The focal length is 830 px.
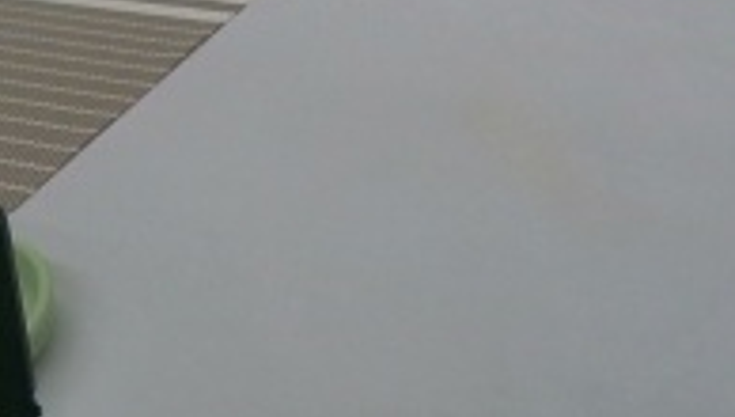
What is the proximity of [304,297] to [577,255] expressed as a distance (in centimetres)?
8.0

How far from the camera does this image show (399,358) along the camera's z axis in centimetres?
20.7

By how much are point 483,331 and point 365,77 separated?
0.15 metres

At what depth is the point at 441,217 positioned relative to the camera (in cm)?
25.5

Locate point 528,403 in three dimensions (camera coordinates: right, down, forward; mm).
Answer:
(38, 46, 193)

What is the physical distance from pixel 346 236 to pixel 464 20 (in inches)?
6.56

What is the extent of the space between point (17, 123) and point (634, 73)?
0.24m

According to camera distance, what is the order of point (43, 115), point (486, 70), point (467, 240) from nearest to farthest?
1. point (467, 240)
2. point (43, 115)
3. point (486, 70)

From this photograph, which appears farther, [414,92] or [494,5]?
[494,5]

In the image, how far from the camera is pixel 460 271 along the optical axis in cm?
23.4

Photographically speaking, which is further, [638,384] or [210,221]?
[210,221]

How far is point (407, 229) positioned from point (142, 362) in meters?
0.09

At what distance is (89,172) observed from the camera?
0.28 m

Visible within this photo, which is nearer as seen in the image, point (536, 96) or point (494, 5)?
point (536, 96)

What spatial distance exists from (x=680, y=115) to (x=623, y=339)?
0.13 metres

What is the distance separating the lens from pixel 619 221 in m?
0.25

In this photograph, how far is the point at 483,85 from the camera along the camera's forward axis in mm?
325

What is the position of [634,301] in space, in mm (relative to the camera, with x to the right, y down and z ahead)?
(73, 25, 222)

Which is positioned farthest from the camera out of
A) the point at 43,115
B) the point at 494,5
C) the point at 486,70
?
the point at 494,5

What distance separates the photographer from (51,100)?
319 millimetres

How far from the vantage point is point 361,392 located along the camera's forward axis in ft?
0.65

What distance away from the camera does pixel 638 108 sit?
310mm

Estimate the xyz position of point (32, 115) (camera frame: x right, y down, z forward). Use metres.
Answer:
(-0.125, -0.035, 0.310)
